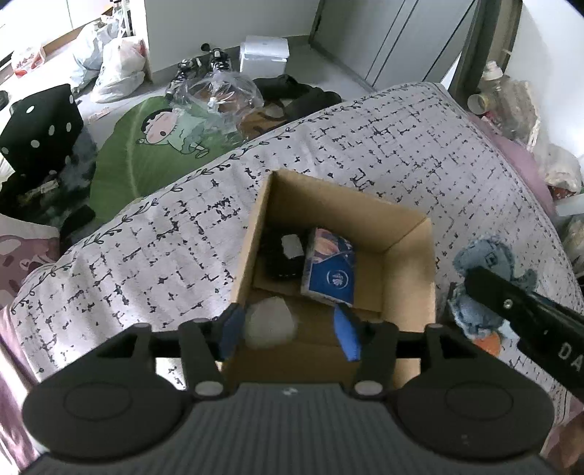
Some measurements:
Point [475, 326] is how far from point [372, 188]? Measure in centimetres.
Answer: 24.7 cm
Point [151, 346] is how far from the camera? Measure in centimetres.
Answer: 7.8 cm
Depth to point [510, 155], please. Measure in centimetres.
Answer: 48.6 cm
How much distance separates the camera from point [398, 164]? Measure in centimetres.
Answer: 37.2 cm
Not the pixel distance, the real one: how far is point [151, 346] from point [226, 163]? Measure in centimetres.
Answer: 27.4 cm
